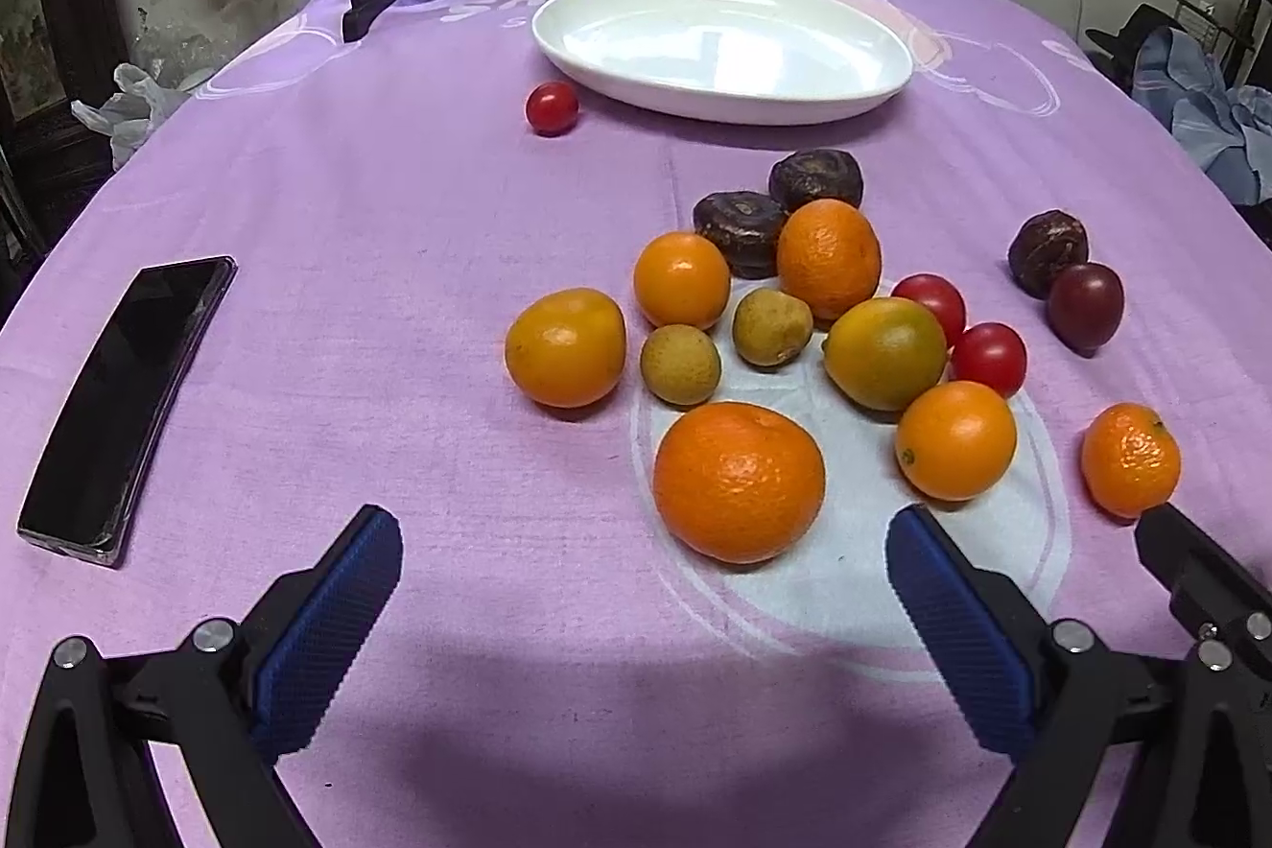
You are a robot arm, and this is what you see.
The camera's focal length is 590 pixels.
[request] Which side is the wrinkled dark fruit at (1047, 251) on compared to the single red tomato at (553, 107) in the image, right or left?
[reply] right
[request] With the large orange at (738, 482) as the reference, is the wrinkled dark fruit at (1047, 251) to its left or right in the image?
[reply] right
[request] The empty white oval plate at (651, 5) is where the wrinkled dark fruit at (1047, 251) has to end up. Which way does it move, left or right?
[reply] left
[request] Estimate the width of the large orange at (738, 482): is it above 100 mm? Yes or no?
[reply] No
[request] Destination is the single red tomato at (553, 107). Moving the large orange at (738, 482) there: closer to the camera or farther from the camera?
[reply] farther
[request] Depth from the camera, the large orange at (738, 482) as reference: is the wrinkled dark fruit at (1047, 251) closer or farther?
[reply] farther
